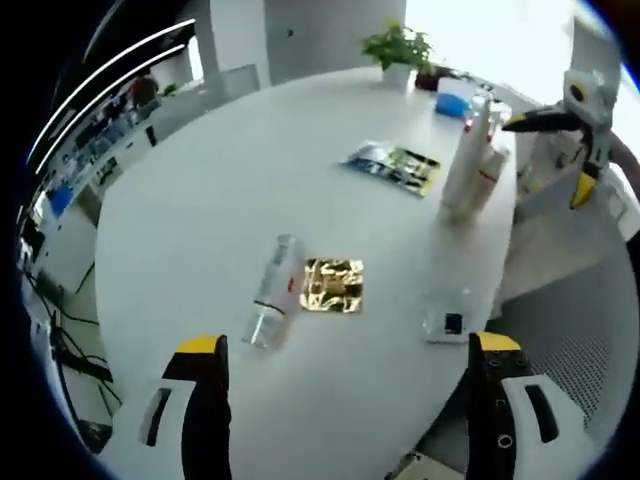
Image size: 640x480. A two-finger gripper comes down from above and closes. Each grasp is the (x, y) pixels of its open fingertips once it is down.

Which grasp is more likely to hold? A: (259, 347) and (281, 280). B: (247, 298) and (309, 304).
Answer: B

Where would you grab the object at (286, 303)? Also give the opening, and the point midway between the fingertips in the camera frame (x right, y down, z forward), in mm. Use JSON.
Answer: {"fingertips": [[251, 274], [305, 329]], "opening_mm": 88, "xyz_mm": [-67, 55, 205]}

